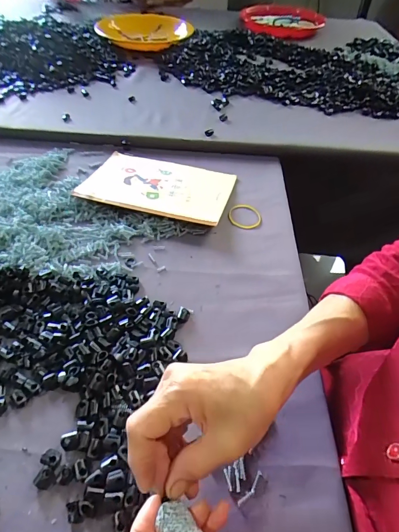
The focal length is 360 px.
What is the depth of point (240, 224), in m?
0.502
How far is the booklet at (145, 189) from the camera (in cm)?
53.2
